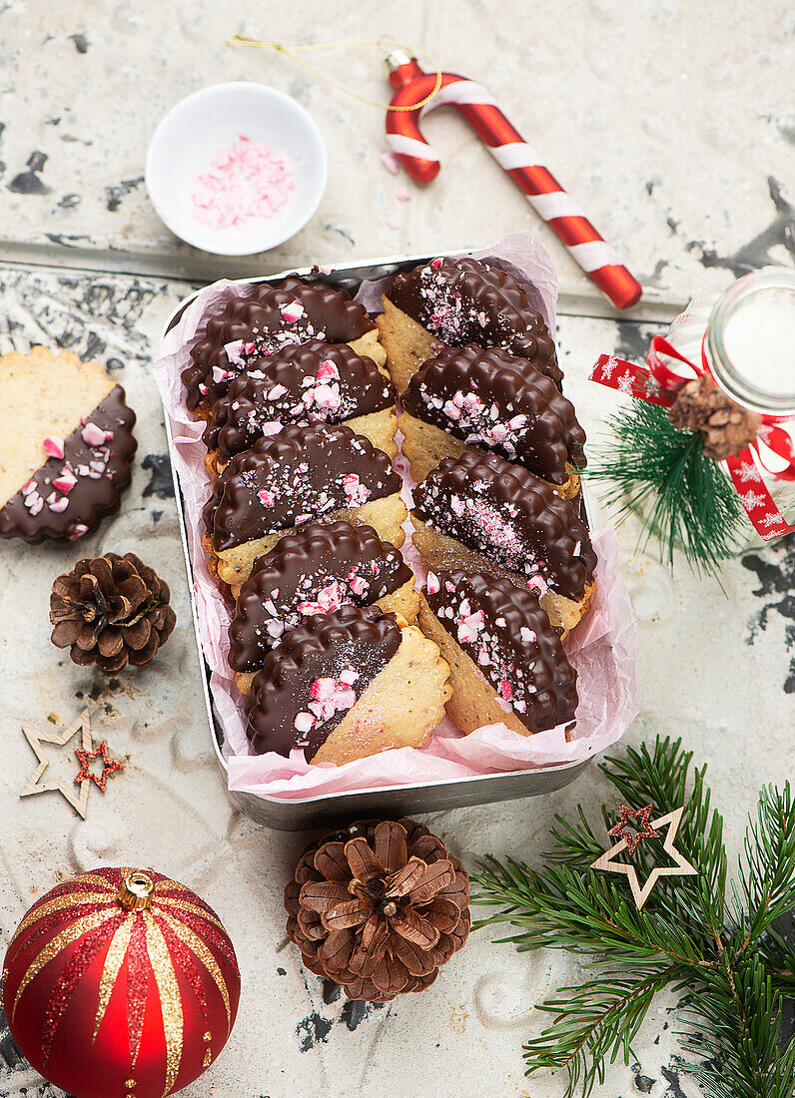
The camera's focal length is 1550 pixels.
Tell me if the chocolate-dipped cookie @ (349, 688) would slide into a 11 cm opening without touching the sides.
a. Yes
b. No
a. Yes

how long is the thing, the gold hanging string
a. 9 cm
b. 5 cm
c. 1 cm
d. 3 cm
a. 9 cm

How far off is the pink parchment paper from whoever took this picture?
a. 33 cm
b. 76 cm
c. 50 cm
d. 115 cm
c. 50 cm

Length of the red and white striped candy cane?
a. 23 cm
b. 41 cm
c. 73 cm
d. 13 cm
d. 13 cm

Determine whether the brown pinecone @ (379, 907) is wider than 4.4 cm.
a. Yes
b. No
a. Yes

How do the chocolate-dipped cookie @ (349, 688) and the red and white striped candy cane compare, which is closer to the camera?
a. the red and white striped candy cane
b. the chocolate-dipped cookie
b. the chocolate-dipped cookie

